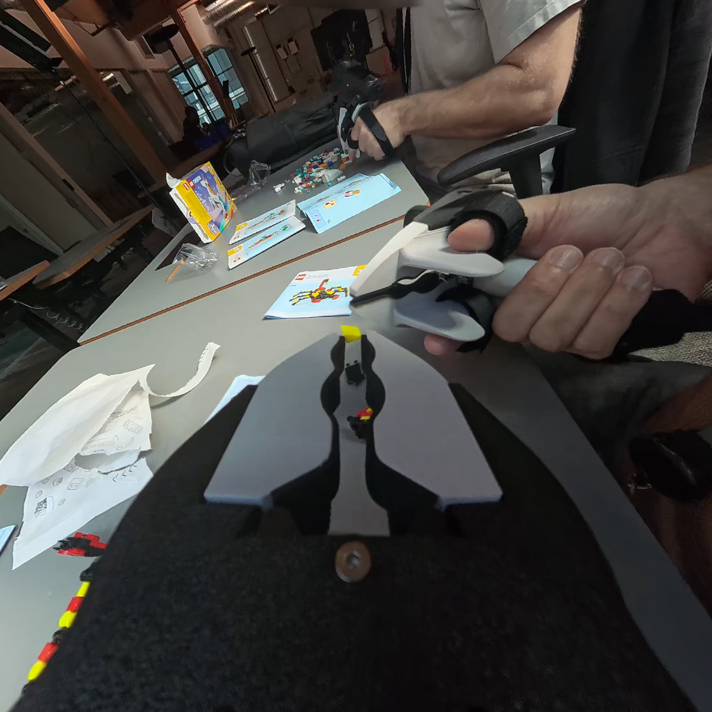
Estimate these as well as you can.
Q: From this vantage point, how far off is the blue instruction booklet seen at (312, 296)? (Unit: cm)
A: The blue instruction booklet seen at (312, 296) is at a depth of 40 centimeters.
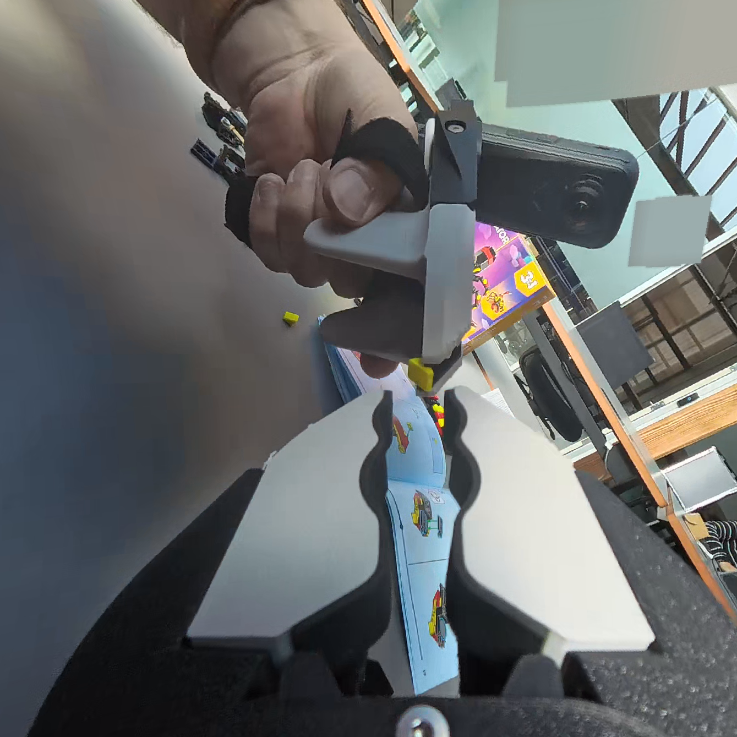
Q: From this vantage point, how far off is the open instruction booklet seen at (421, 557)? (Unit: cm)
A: The open instruction booklet seen at (421, 557) is at a depth of 26 centimeters.
